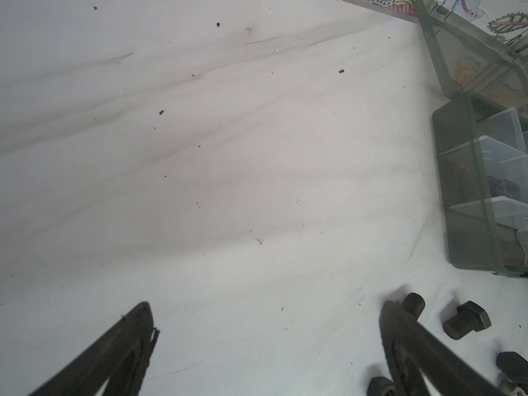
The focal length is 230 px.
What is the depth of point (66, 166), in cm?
15.5
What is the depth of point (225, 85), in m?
0.214
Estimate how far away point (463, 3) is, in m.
0.413
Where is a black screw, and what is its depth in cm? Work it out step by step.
Position in the image: (471, 319)
Opposite edges: (443, 329), (485, 311)
Size in pixels = √((485 − 443)² + (329 − 311)²) = 46 px
True size ≈ 4.3 cm
Distance = focal length × true size ÷ size in pixels = 230 × 4.3 ÷ 46 = 21.5 cm
